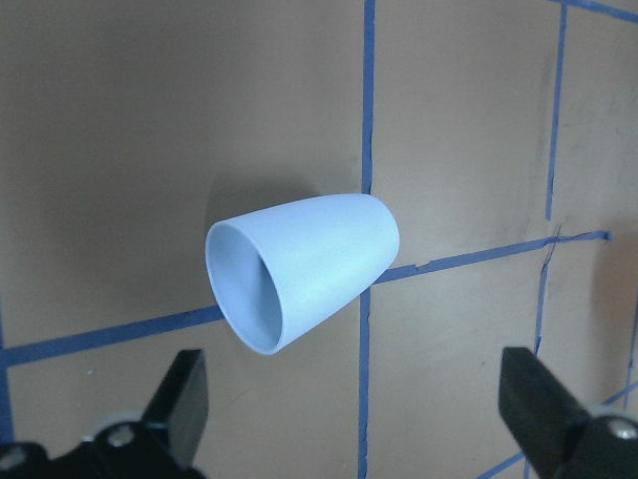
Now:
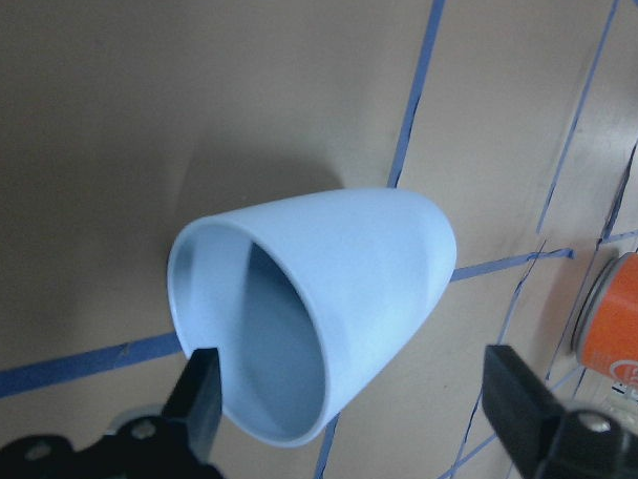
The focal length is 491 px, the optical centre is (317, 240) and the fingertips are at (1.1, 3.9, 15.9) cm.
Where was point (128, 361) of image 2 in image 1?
[192, 323]
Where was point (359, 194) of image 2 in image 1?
[320, 200]
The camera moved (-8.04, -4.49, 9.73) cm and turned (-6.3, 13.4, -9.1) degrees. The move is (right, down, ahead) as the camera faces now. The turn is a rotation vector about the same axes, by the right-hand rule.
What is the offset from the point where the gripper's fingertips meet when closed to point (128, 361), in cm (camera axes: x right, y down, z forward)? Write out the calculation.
Match in image 1: (192, 323)
Lens distortion: small
Without the rotation = (192, 323) rotated by (6.3, -13.4, 9.1) degrees = (53, 241)
Shift in y = 241 - 361 = -120 px
Pixels from centre = 241 - 240 = 1 px
Depth = (focal length * move down - pixels from centre * move ahead) / shift = (491 * (-4.49) - 1 * 9.73) / (-120) = (-2204.59 - 9.73) / (-120) = -2214.32 / (-120) = 18.5 cm
Right of the camera = (x - centre x) * depth / focal length = (128 - 317) * 18.5 / 491 = -7.1 cm
Down from the camera = (y - centre y) * depth / focal length = (361 - 240) * 18.5 / 491 = 4.6 cm
Offset = (right, down, depth) - fingertips = (-7.1, 4.6, 18.5) - (1.1, 3.9, 15.9) = (-8.2, 0.7, 2.6) cm
Would closing now pinch that exact spot? no
